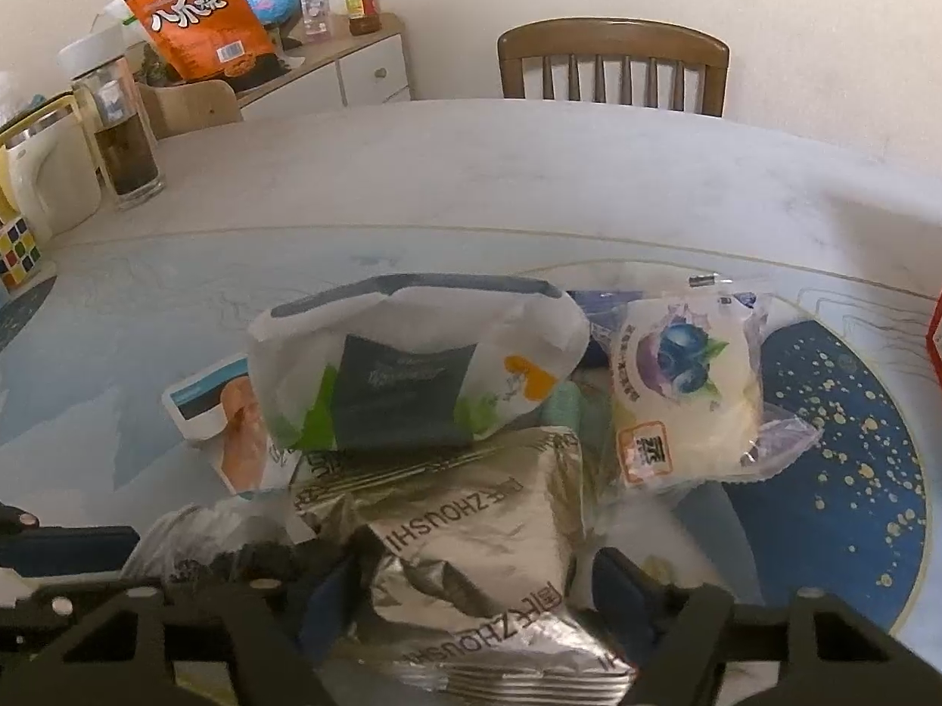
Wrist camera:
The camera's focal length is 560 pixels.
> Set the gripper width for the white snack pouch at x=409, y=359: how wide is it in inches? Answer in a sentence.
A grasp on the white snack pouch at x=409, y=359 requires a jaw opening of about 2.0 inches.
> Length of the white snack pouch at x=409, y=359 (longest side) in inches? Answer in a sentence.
Lengthwise, the white snack pouch at x=409, y=359 comes in at around 3.8 inches.
